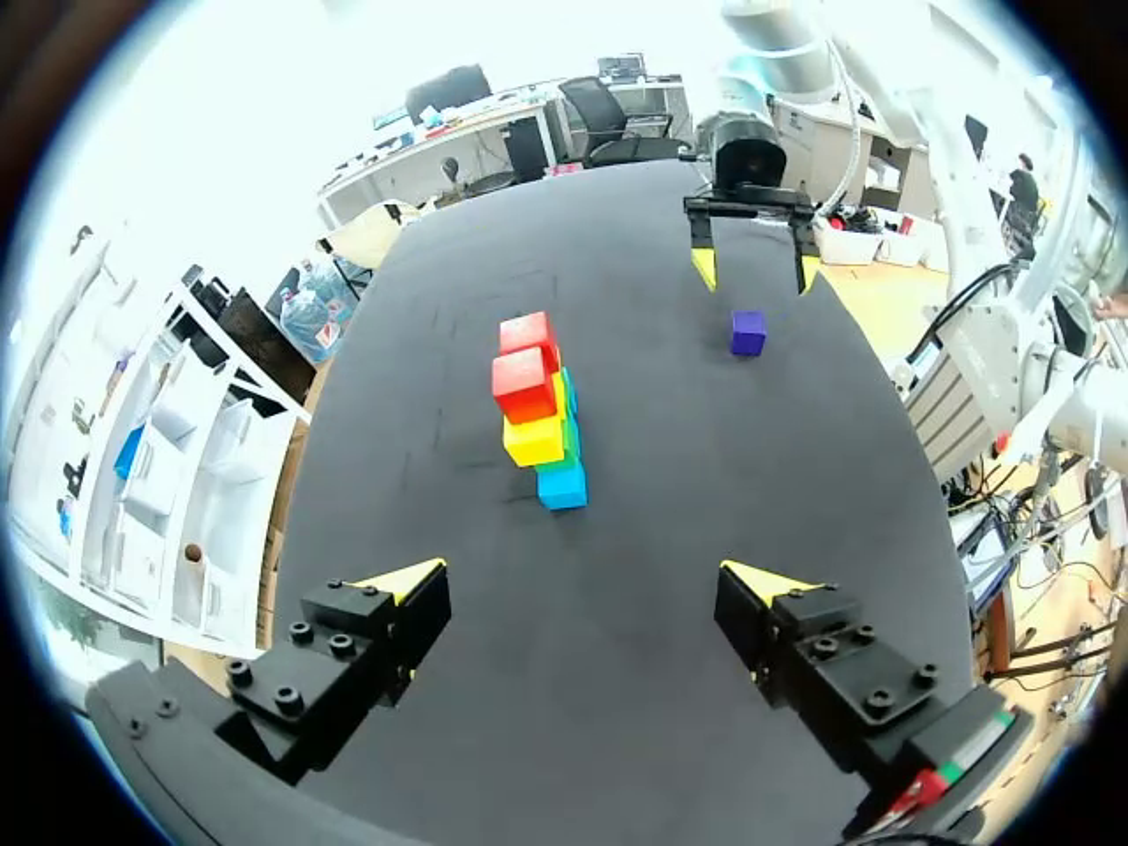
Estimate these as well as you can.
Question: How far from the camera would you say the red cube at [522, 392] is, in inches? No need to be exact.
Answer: 8 in.

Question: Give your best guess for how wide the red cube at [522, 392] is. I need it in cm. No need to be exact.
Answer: 3 cm.

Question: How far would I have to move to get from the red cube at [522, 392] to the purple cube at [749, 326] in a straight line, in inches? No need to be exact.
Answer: 9 in.

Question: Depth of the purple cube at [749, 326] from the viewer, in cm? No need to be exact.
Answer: 31 cm.

